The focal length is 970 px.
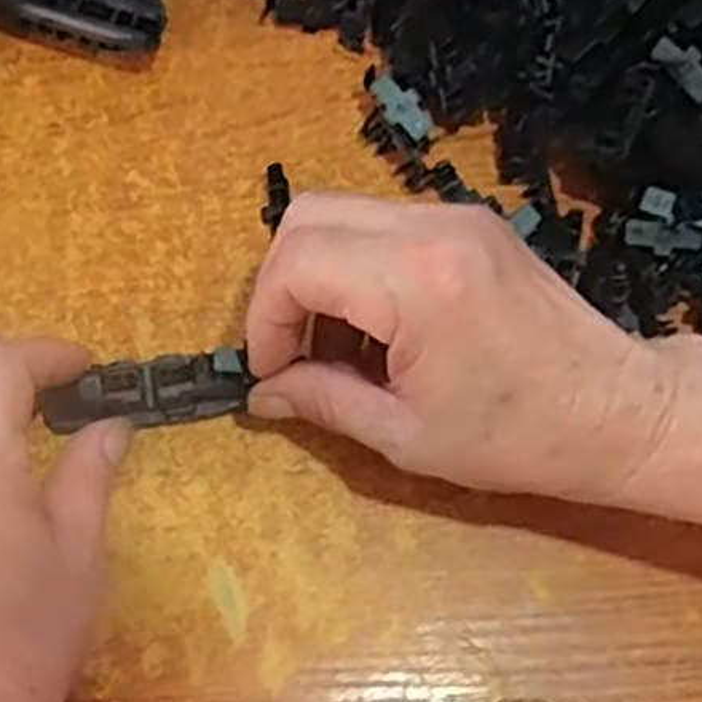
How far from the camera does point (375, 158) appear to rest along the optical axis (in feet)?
1.27

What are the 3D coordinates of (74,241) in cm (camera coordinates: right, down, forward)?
(-10.3, -4.0, 36.2)

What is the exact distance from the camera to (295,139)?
1.268ft

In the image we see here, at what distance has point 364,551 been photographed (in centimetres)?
33.1

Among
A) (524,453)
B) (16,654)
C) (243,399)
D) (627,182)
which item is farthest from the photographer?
(627,182)

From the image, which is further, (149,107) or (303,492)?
(149,107)

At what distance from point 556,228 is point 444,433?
12.1 centimetres

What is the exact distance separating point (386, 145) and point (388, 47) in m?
0.04

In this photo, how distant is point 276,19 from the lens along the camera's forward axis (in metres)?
0.40

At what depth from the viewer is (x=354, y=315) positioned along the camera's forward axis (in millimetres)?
282

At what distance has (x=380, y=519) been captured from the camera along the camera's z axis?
1.101 feet

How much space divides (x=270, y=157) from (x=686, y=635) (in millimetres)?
226

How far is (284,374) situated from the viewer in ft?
1.04

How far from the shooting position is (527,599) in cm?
33.2

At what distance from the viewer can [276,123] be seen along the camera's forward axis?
15.27 inches

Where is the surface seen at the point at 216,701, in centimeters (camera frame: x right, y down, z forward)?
(-4.4, 11.6, 30.7)

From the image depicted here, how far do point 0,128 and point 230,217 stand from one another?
0.10 meters

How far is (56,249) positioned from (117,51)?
83 mm

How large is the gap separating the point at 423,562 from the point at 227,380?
9.1 centimetres

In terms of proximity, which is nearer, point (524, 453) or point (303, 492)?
point (524, 453)

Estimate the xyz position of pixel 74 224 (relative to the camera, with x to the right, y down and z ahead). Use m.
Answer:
(-0.103, -0.046, 0.364)

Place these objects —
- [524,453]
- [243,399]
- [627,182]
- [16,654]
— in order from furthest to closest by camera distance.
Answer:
[627,182] > [243,399] > [524,453] > [16,654]

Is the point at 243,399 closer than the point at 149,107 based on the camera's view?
Yes
